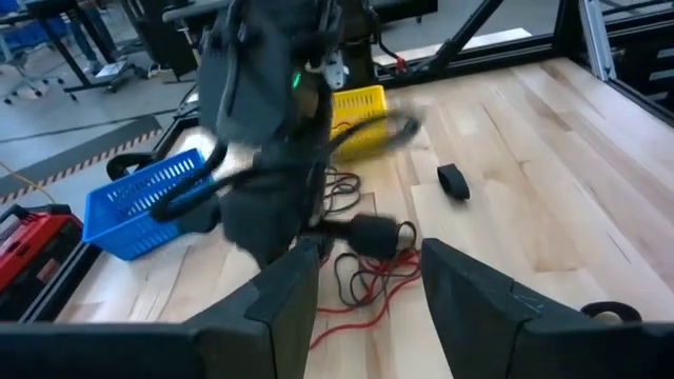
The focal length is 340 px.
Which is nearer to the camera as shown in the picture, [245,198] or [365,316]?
[245,198]

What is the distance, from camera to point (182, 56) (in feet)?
11.390

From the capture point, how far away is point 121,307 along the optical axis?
36.0 centimetres

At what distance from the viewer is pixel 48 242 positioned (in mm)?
1369

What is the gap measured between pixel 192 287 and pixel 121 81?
456.6 cm

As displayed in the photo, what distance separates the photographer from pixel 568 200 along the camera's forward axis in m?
0.352

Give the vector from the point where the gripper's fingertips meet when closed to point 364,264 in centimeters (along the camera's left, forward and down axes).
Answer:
(-1.5, 23.2, 5.3)

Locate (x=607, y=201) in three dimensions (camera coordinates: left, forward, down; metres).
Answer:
(-0.269, 0.340, 0.009)

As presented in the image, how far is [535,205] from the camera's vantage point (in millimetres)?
355

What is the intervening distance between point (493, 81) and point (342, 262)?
43.1 cm

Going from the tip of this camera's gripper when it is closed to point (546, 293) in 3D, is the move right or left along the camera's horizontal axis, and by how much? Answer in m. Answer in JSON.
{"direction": "right", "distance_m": 0.162}

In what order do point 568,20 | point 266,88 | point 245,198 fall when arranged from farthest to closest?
point 568,20 > point 245,198 > point 266,88

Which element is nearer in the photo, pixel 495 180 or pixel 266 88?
pixel 266 88

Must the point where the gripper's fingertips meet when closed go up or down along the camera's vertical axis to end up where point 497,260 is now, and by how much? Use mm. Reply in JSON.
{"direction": "down", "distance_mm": 44}

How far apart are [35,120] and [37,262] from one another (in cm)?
320.9

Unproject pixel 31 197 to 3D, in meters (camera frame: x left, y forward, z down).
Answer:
(2.146, 2.343, 0.033)

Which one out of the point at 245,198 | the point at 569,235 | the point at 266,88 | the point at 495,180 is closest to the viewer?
the point at 266,88

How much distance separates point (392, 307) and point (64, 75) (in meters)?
5.427

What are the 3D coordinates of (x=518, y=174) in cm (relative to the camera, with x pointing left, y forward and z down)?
(-20.8, 39.6, -2.2)

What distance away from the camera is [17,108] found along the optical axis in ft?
13.218

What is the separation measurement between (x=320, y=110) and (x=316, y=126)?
15mm

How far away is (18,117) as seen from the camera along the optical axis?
3.774 m

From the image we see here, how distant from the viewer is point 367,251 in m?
0.263

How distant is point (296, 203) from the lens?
0.223 m

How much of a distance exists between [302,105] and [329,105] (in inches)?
2.17

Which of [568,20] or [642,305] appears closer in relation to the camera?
[642,305]

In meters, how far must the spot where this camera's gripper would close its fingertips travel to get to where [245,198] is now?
0.134
